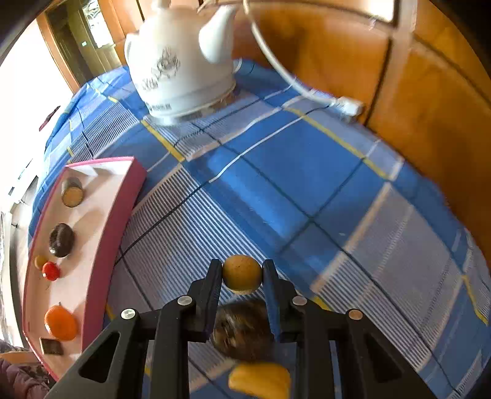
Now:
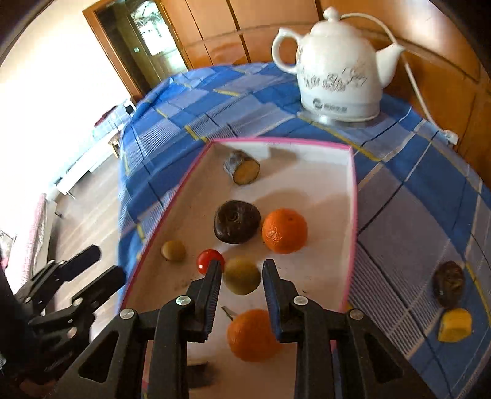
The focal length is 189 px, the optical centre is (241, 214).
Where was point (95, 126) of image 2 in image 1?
[40, 130]
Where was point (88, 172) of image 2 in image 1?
[36, 177]
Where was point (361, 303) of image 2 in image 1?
hidden
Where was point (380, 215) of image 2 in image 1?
[153, 231]
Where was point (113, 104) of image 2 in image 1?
[56, 104]
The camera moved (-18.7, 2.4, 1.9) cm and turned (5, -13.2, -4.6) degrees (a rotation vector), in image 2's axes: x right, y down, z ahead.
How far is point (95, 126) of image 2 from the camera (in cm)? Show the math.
Same point in image 1: (40, 130)
Lens distortion: too large to triangulate
Depth by eye ≈ 145.9 cm
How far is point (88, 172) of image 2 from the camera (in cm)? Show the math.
Same point in image 1: (36, 177)
Lens distortion: too large to triangulate
Depth by eye ≈ 188.6 cm
